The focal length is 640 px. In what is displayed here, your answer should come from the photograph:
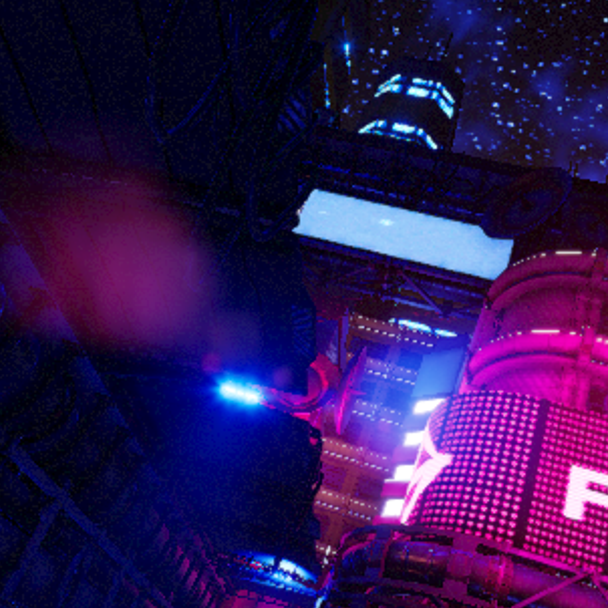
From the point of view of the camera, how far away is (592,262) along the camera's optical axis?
97.2 ft

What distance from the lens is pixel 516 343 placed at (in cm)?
2821

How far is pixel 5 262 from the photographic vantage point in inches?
422

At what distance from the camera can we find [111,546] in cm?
1539

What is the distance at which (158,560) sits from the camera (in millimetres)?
19181

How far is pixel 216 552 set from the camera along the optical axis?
23.2m

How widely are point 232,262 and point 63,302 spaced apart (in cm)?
363

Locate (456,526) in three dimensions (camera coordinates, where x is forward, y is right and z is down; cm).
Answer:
(2184, 538, 794)

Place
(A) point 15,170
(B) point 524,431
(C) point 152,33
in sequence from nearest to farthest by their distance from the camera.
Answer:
1. (C) point 152,33
2. (A) point 15,170
3. (B) point 524,431

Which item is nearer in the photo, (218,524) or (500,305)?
(218,524)

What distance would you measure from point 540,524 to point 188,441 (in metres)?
13.2

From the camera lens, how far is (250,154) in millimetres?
7757

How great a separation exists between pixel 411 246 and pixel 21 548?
1213 inches

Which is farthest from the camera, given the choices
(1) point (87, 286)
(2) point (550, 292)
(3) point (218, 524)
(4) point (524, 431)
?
(2) point (550, 292)

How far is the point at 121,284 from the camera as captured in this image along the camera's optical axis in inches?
430

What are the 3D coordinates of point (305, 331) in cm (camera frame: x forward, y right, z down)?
(1007, 1, 48)

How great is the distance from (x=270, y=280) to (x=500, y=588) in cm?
1470

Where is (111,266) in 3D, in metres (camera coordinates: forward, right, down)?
(10.58, -3.09, -0.52)

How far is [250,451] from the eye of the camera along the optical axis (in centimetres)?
1489

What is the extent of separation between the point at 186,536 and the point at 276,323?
13.9 m

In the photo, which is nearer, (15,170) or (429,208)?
(15,170)

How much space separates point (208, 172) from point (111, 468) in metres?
9.32

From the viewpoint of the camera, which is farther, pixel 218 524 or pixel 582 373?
pixel 582 373
